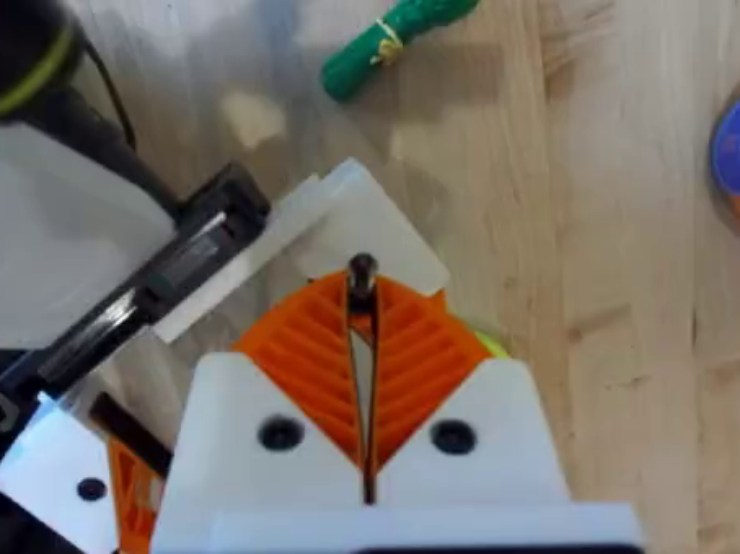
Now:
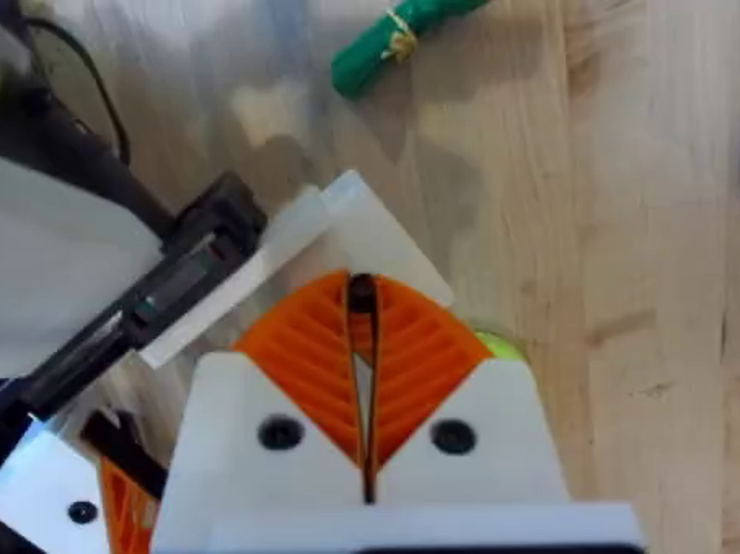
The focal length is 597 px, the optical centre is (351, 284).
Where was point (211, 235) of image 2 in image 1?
[221, 214]
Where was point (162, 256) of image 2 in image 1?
[174, 234]
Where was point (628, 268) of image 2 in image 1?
[604, 264]
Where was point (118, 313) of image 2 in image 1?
[130, 290]
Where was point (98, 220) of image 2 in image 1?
[118, 196]
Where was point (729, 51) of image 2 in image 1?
[693, 60]
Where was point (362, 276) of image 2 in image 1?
[362, 262]
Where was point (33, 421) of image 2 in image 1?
[43, 401]
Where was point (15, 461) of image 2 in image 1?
[27, 439]
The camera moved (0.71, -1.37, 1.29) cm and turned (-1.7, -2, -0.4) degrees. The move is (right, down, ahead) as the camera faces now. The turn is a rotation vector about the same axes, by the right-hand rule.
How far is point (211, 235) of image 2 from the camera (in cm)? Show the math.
In image 1: (221, 214)
Lens distortion: small
With the camera's turn undone = (221, 214) rotated by (1.7, 2, 0.4) degrees = (243, 196)
Shift in y = 196 - 235 = -39 px
Pixels from centre = 196 - 284 = -88 px
Depth = (focal length * move down - pixels from centre * move ahead) / shift = (597 * (-1.37) - (-88) * 1.29) / (-39) = (-817.89 - (-113.52)) / (-39) = -704.37 / (-39) = 18.1 cm
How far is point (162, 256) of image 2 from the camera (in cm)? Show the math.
In image 1: (174, 234)
Lens distortion: small
With the camera's turn undone = (174, 234) rotated by (1.7, 2, 0.4) degrees = (196, 216)
Shift in y = 216 - 256 = -40 px
Pixels from centre = 216 - 284 = -68 px
Depth = (focal length * move down - pixels from centre * move ahead) / shift = (597 * (-1.37) - (-68) * 1.29) / (-40) = (-817.89 - (-87.72)) / (-40) = -730.17 / (-40) = 18.3 cm
